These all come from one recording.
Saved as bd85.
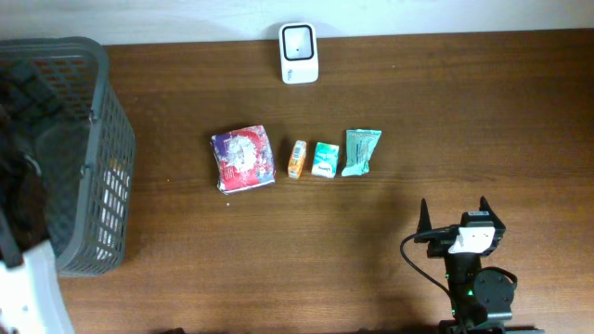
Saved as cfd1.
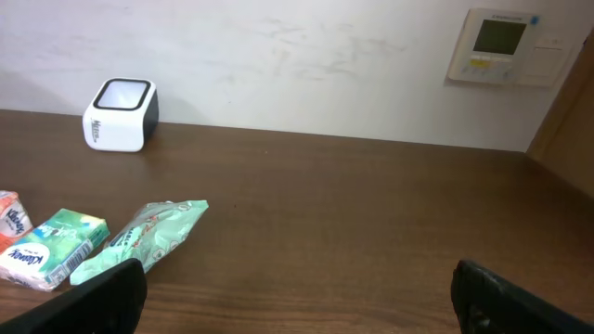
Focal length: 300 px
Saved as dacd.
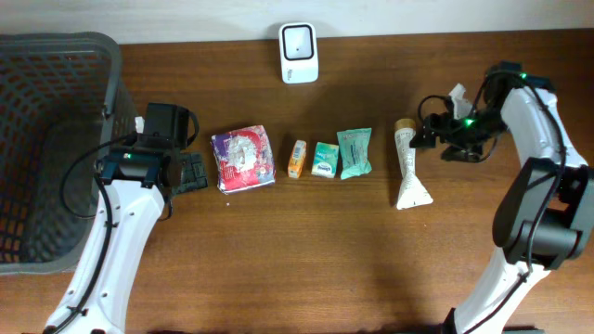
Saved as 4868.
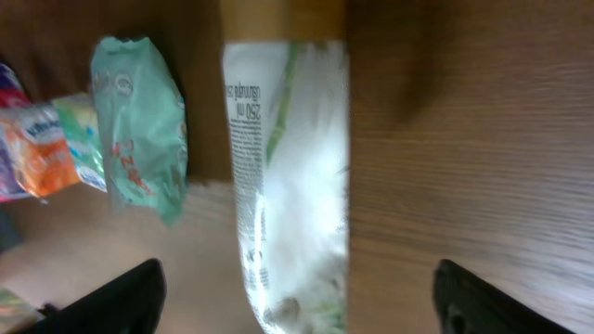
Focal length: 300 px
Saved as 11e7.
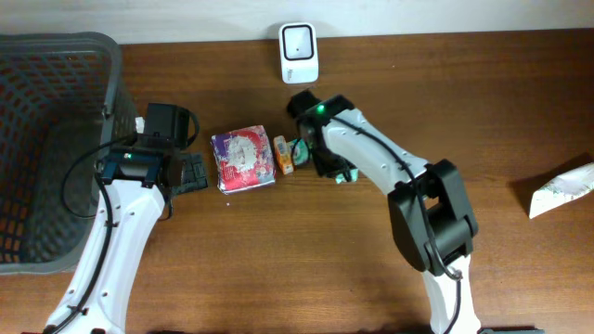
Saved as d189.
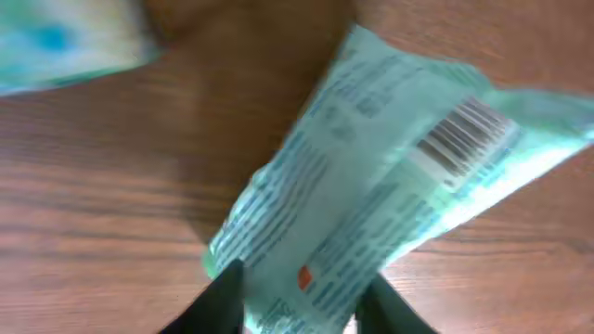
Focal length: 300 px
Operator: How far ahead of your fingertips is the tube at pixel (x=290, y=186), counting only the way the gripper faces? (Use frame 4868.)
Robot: 18 mm.
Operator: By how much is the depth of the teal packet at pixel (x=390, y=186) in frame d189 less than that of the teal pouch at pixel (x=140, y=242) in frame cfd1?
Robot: 195 mm.
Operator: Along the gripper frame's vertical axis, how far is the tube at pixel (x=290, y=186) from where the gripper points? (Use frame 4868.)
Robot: 23 mm up.
